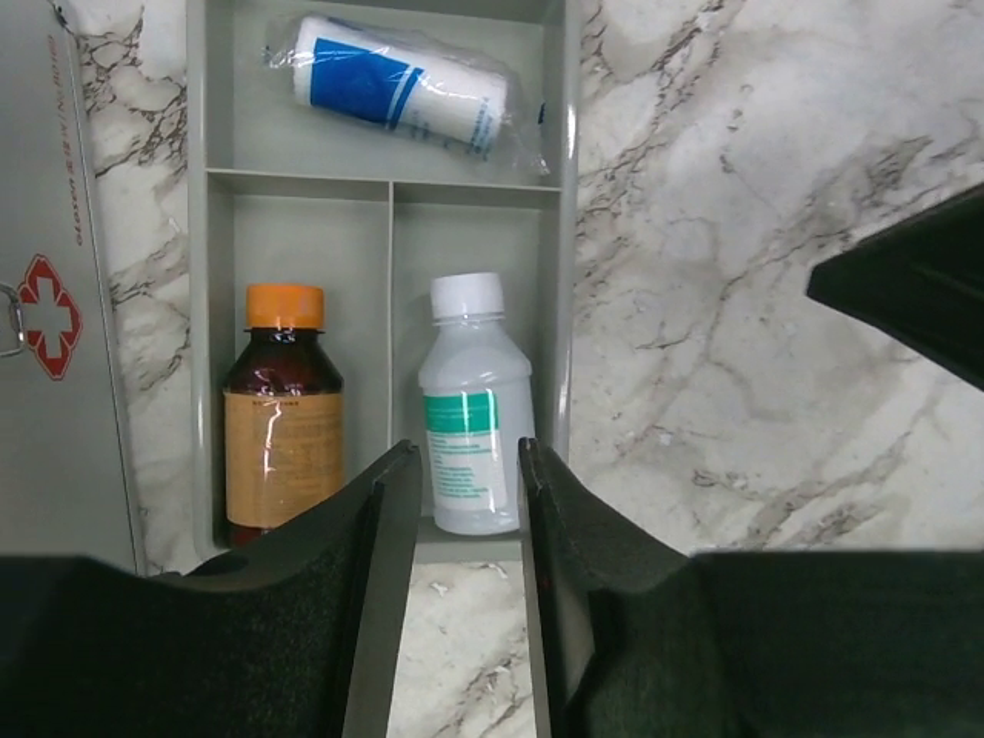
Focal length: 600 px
Input: The white bottle at pixel (477, 372): how wide, in cm?
Output: 4.0cm
Input: Distance from the bagged gauze roll at pixel (415, 85) to the grey divided tray at pixel (305, 196), in cm?
Output: 6.5cm
Input: Tell me the actual length of the white bottle at pixel (477, 372). Use cm.
Output: 9.8cm
Input: Would you say the grey divided tray at pixel (305, 196) or the orange-capped brown bottle at pixel (285, 429) is farther from the camera?
Output: the grey divided tray
